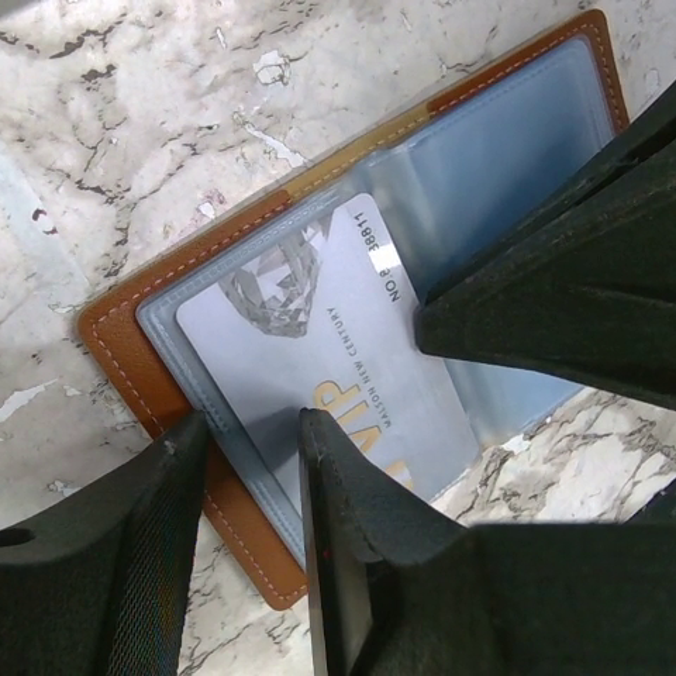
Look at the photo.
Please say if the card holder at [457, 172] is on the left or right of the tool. Hmm, right.
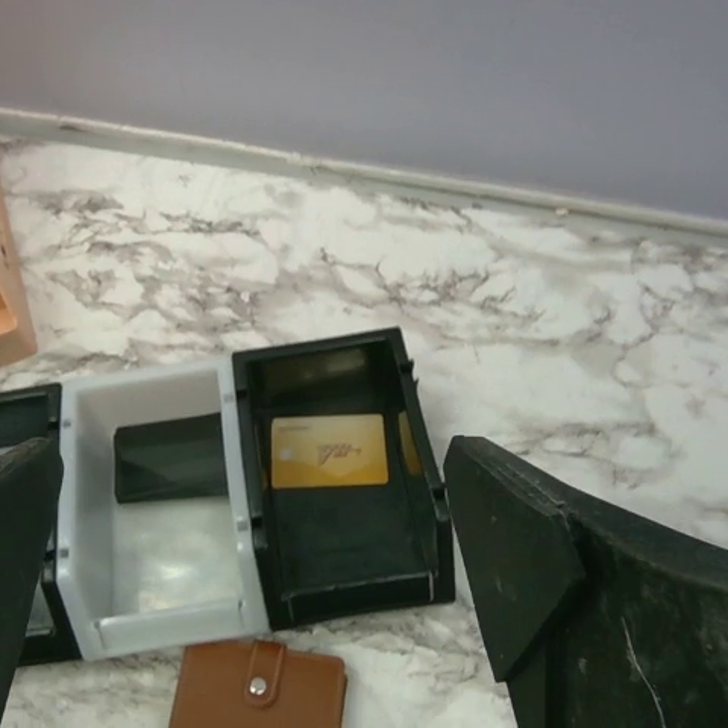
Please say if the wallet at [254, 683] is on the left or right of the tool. Hmm, left.
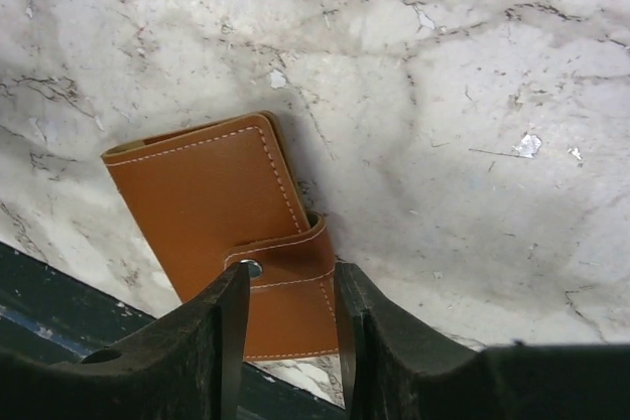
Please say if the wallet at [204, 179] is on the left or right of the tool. Hmm, left.
